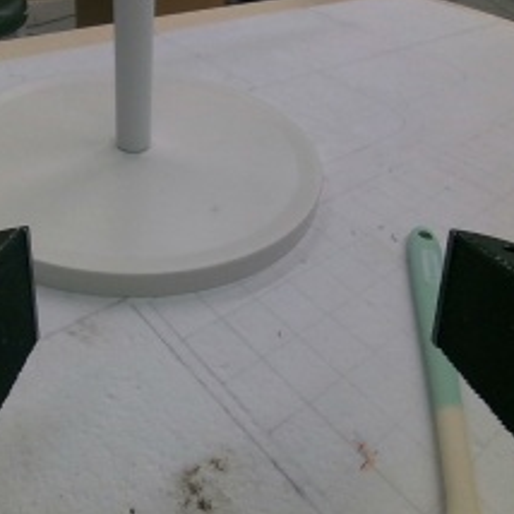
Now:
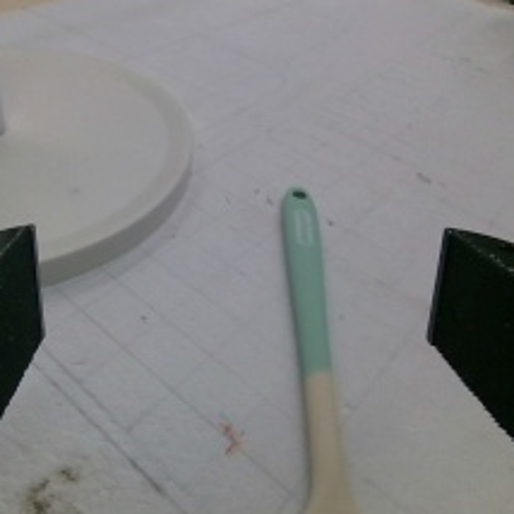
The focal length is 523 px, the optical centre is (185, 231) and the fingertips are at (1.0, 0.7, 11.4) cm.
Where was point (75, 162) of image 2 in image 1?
[214, 182]
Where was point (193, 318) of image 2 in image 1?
[325, 339]
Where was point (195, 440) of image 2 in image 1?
[331, 452]
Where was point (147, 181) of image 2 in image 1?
[281, 207]
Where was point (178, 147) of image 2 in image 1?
[309, 178]
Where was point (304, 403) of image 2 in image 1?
[435, 434]
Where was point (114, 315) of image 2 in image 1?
[252, 327]
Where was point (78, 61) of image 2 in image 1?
[210, 88]
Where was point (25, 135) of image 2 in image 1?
[167, 153]
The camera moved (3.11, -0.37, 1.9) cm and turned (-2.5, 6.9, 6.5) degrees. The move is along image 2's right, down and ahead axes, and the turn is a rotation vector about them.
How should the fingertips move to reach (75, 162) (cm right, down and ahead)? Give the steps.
Match in image 1: (214, 182)
Lens distortion: small
Corrected for the turn = (214, 182) rotated by (2.5, -6.9, -6.5) degrees = (144, 159)
Shift in x = 144 − 75 = 69 px
Pixels from centre = 144 − 185 = -41 px
Depth = (focal length × move right − pixels from centre × move ahead) / shift = (523 × 3.11 − (-41) × 1.9) / 69 = (1626.53 − (-77.9)) / 69 = 1704.43 / 69 = 24.7 cm
Right of the camera = (x − centre x) × depth / focal length = (75 − 185) × 24.7 / 523 = -5.2 cm
Down from the camera = (y − centre y) × depth / focal length = (162 − 231) × 24.7 / 523 = -3.3 cm
From the fingertips = (right, down, depth) − fingertips = (-5.2, -3.3, 24.7) − (1.0, 0.7, 11.4) = (-6.2, -4.0, 13.3) cm
Between the fingers? no
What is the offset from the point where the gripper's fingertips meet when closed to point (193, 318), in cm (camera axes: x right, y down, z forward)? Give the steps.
Match in image 1: (325, 339)
Lens distortion: small
Corrected for the turn = (325, 339) rotated by (2.5, -6.9, -6.5) degrees = (268, 301)
Shift in x = 268 − 193 = 75 px
Pixels from centre = 268 − 185 = 83 px
Depth = (focal length × move right − pixels from centre × move ahead) / shift = (523 × 3.11 − 83 × 1.9) / 75 = (1626.53 − 157.7) / 75 = 1468.83 / 75 = 19.6 cm
Right of the camera = (x − centre x) × depth / focal length = (193 − 185) × 19.6 / 523 = 0.3 cm
Down from the camera = (y − centre y) × depth / focal length = (318 − 231) × 19.6 / 523 = 3.3 cm
From the fingertips = (right, down, depth) − fingertips = (0.3, 3.3, 19.6) − (1.0, 0.7, 11.4) = (-0.7, 2.6, 8.2) cm
Between the fingers? no
